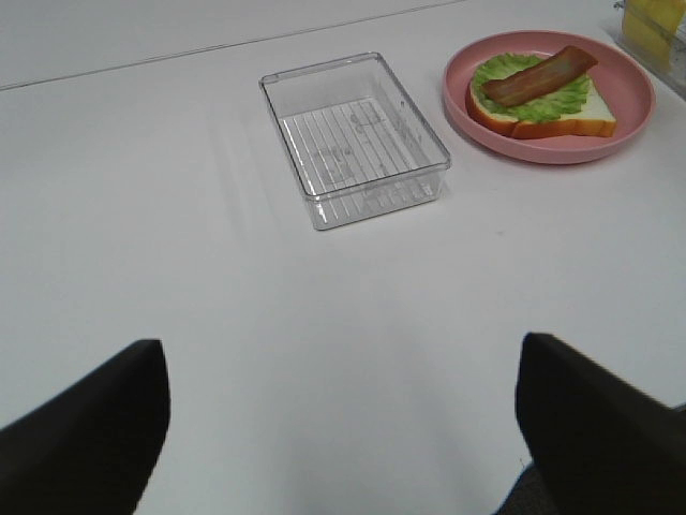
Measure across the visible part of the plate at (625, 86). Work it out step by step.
Physical size ≈ 20.3 cm
Opposite edges: (444, 97), (654, 97)
Apparent size = 654 − 444 = 210 px
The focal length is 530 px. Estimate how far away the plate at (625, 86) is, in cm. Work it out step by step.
Distance from the camera = focal length × physical size ÷ apparent size = 530 × 20.3 ÷ 210 = 51.2 cm
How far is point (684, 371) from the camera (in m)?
0.375
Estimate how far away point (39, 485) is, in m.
0.071
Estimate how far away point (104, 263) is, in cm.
45.8
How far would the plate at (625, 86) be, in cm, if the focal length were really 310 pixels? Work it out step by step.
Distance from the camera = focal length × physical size ÷ apparent size = 310 × 20.3 ÷ 210 = 30.0 cm
